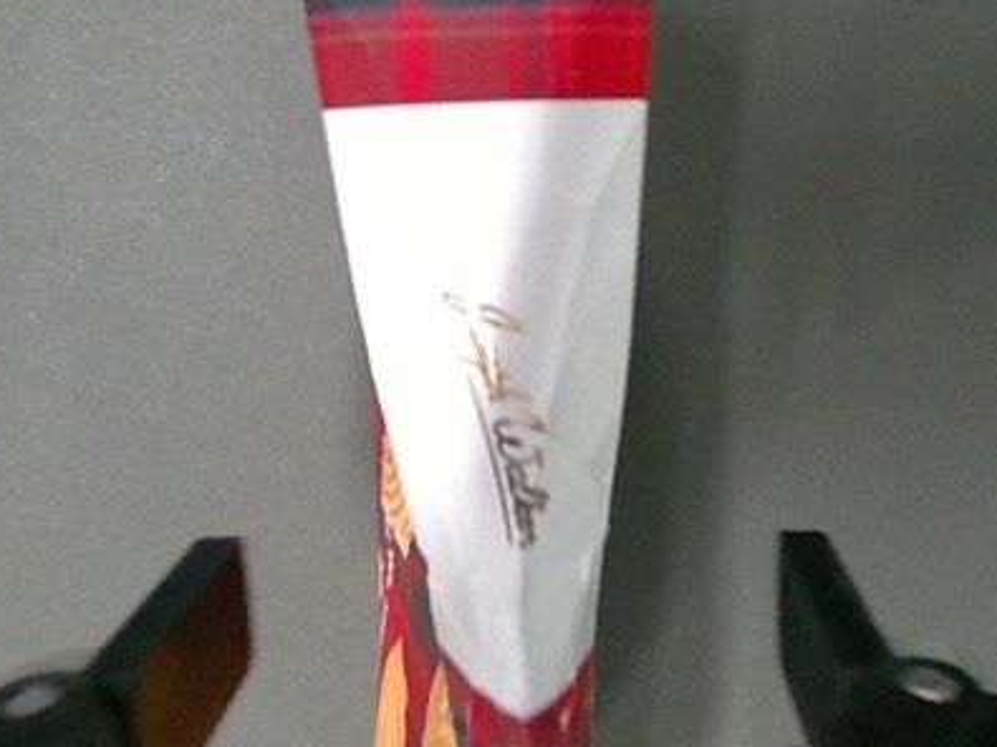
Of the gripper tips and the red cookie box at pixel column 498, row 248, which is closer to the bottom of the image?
the gripper tips

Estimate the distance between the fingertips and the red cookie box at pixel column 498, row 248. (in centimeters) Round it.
7 cm

